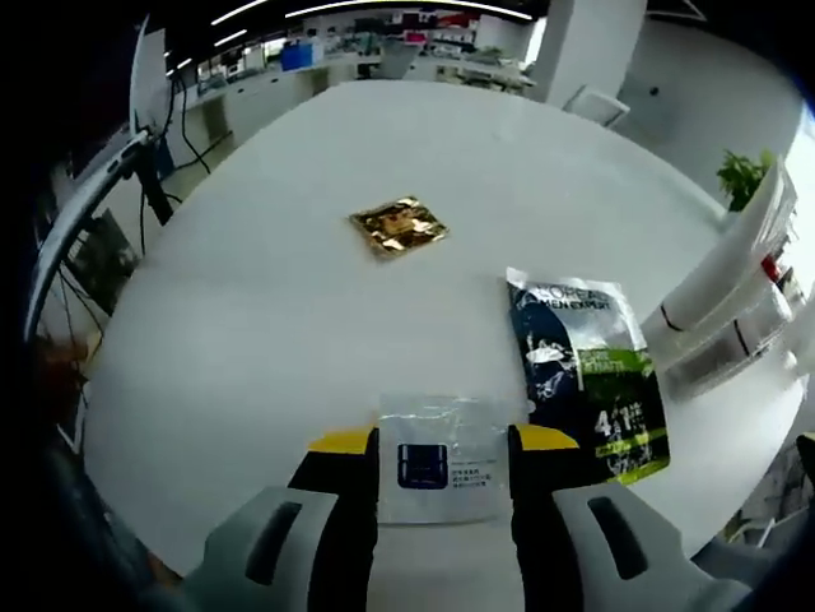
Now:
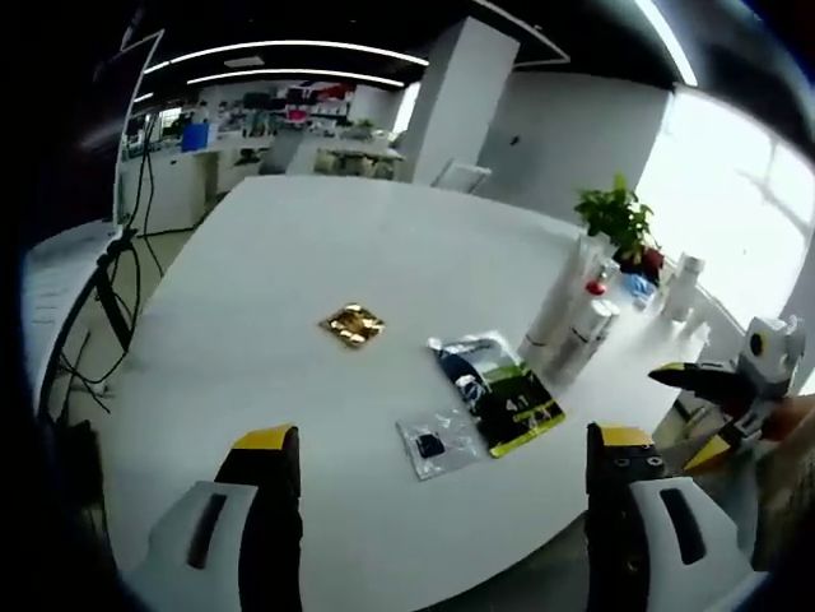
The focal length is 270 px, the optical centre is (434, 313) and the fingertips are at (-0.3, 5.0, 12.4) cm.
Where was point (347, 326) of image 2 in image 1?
[384, 226]
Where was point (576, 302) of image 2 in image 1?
[743, 282]
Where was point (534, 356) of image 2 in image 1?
[662, 344]
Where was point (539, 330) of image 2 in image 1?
[685, 303]
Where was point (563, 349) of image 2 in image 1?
[708, 351]
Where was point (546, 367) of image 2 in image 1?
[674, 371]
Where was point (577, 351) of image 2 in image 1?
[729, 362]
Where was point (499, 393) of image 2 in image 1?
[593, 394]
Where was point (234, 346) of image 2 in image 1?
[244, 242]
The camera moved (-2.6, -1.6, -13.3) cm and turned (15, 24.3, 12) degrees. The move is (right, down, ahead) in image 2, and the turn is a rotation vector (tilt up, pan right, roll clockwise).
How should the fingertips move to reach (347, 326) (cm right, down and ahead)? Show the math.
Same point in image 1: (384, 226)
Lens distortion: small
Without the rotation = (384, 226) rotated by (-15, -24.3, -12) degrees = (239, 318)
Disparity in x = 239 - 347 = -108 px
Pixels from centre = 239 - 434 = -195 px
Depth = (focal length * move right - pixels from centre * move ahead) / disparity = (270 * (-2.6) - (-195) * (-13.3)) / (-108) = (-702 - 2593.5) / (-108) = -3295.5 / (-108) = 30.5 cm
Right of the camera: about -10.2 cm
Down from the camera: about 1.6 cm
From the fingertips = (right, down, depth) - fingertips = (-10.2, 1.6, 30.5) - (-0.3, 5.0, 12.4) = (-9.9, -3.4, 18.1) cm
Between the fingers? no
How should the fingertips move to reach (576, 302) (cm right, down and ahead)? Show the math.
Same point in image 1: (743, 282)
Lens distortion: too large to triangulate
Depth: about 30.2 cm
Right of the camera: about 17.6 cm
Down from the camera: about -1.3 cm
From the fingertips = (right, down, depth) - fingertips = (17.6, -1.3, 30.2) - (-0.3, 5.0, 12.4) = (17.9, -6.3, 17.8) cm
Between the fingers? no
